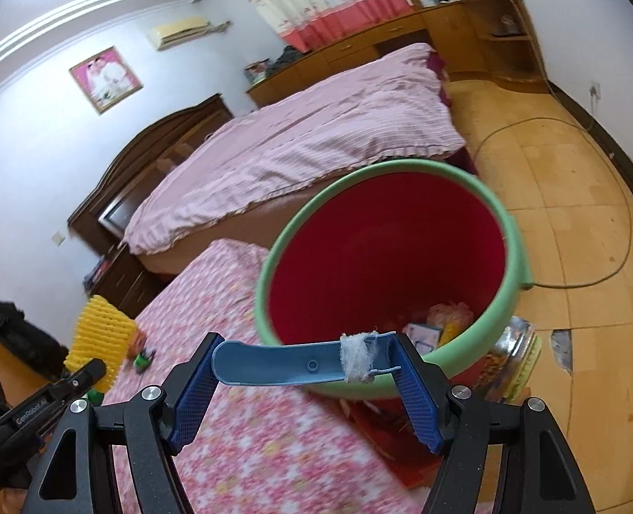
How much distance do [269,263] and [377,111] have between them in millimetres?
545

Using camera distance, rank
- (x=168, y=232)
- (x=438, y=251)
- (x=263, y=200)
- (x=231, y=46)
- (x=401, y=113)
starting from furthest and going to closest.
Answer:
(x=231, y=46)
(x=168, y=232)
(x=263, y=200)
(x=401, y=113)
(x=438, y=251)

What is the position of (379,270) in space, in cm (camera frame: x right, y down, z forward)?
(8.4, 1.8, 36.6)

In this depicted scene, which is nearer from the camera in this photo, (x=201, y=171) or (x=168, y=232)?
(x=168, y=232)

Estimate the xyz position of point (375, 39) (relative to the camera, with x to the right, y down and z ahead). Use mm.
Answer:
(594, -2143, 2053)

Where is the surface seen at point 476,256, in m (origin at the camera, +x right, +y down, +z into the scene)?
(0.182, -0.001, 0.277)

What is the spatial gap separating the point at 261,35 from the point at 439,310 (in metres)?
3.745

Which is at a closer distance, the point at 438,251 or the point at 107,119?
the point at 438,251

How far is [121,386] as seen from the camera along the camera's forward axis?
1.060 feet

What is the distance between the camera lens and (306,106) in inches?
52.46

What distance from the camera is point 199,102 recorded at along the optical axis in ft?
8.082

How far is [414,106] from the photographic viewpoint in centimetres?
57.5

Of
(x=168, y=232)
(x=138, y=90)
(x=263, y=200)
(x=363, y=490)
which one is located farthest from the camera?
(x=138, y=90)

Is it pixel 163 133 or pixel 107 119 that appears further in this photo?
pixel 163 133

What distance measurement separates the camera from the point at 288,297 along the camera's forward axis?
287 millimetres

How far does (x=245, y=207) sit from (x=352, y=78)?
107.6 cm

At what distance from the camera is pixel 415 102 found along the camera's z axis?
1.910 feet

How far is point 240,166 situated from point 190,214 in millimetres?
304

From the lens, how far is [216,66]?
2.623m

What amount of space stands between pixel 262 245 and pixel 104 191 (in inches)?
68.18

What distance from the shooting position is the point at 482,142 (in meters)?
1.212

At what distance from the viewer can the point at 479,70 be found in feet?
5.674

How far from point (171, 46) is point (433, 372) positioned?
3549mm
